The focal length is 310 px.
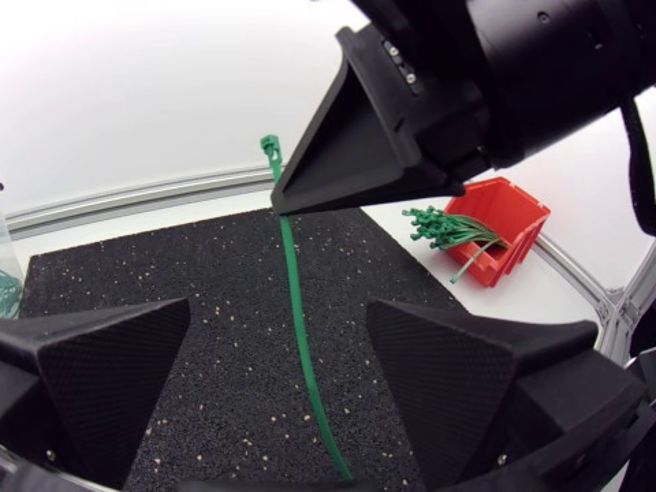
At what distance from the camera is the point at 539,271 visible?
0.566 metres

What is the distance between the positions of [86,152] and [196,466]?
1.695 feet

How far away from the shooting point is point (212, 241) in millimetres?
449

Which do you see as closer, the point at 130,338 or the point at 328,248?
the point at 130,338

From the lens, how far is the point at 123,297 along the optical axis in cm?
32.9

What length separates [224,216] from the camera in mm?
503

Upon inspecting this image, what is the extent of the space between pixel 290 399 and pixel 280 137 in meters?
0.514

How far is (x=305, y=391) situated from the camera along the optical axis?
297mm

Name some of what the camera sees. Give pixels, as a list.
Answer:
- cable tie (293, 295)

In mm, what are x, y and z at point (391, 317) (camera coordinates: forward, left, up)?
(77, -17, -18)

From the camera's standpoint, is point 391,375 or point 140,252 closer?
point 391,375

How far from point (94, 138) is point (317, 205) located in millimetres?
515

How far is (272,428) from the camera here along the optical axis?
0.847 feet

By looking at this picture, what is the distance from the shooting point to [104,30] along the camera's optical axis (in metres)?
0.300

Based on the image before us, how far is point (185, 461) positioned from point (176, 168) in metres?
0.504

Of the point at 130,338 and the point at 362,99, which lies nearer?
the point at 130,338

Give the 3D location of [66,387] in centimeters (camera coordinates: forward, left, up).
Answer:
(3.6, 4.4, -2.7)

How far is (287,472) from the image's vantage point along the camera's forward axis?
22.6 cm
